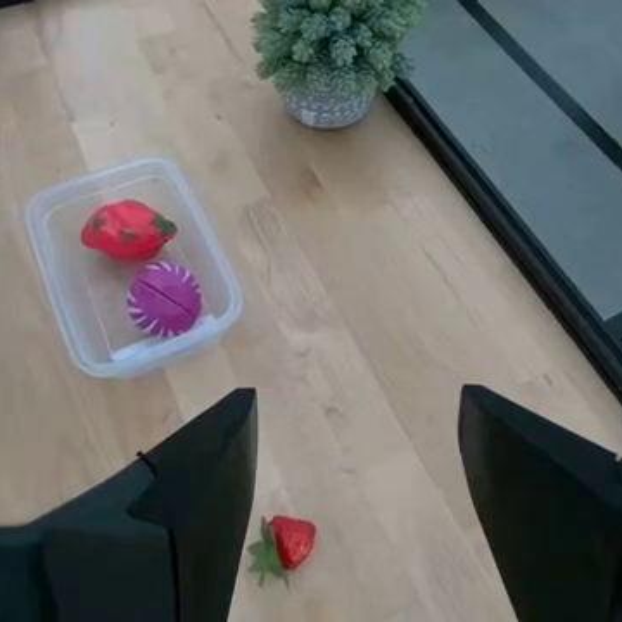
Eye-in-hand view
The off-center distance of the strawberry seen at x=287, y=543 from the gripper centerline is 20 millimeters left.
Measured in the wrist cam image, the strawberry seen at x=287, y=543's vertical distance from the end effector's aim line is 193 millimeters down.
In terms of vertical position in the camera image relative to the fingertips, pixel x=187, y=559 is further down.
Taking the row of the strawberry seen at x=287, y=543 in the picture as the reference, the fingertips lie above it.
